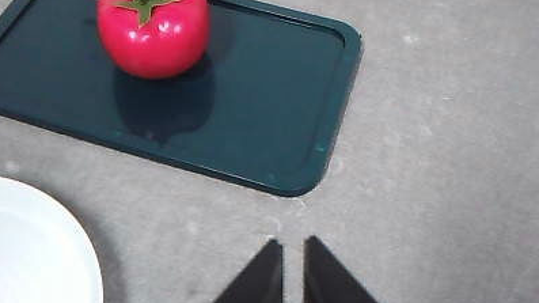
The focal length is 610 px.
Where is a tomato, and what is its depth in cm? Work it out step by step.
Pixel: (151, 8)
Edges: (97, 18), (208, 18)
Span in the image = 208 − 97 = 111 px
Actual span ≈ 7.3 cm
Depth = focal length × actual span / span in the image = 610 × 7.3 / 111 = 40.1 cm
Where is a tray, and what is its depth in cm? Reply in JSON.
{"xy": [250, 117], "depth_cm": 43.4}
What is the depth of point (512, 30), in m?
0.51
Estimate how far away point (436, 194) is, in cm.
41.1
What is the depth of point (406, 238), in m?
0.39
